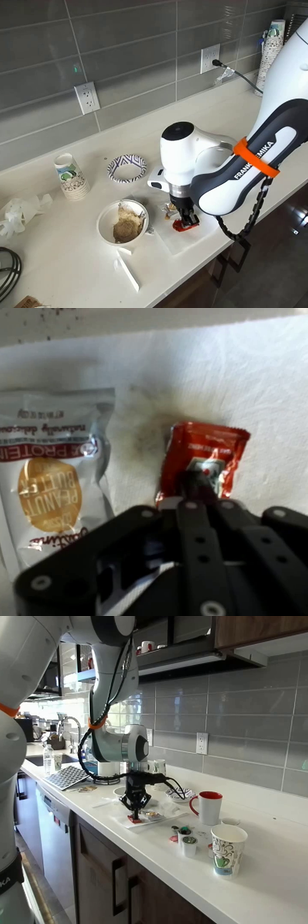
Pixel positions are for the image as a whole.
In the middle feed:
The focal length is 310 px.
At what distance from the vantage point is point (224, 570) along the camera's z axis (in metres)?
0.086

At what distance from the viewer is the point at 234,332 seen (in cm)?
13.9

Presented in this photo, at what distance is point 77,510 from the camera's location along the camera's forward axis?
167 mm

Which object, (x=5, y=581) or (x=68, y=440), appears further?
(x=5, y=581)

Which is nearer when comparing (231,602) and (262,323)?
(231,602)

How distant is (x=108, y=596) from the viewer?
0.103 m

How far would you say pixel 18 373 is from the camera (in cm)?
14.2

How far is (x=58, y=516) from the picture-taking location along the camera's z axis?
163mm

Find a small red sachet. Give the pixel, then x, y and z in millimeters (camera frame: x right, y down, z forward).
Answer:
(211, 439), at (28, -11, 155)

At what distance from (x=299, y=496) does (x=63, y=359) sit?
145 millimetres

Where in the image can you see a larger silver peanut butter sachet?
(49,478)

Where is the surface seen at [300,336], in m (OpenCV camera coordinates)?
(0.063, -0.054, 0.141)

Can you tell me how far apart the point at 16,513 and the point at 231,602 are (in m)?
0.120

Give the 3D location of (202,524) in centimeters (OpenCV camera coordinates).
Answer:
(1.7, 2.2, 11.2)

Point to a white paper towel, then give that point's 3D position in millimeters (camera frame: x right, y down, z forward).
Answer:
[276, 393], at (60, -34, 159)

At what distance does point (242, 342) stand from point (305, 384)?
0.040 metres

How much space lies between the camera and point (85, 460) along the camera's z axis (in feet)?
0.502

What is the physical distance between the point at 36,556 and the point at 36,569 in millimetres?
86

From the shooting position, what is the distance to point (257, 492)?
178 millimetres

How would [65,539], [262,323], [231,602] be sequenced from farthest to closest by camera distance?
[65,539]
[262,323]
[231,602]
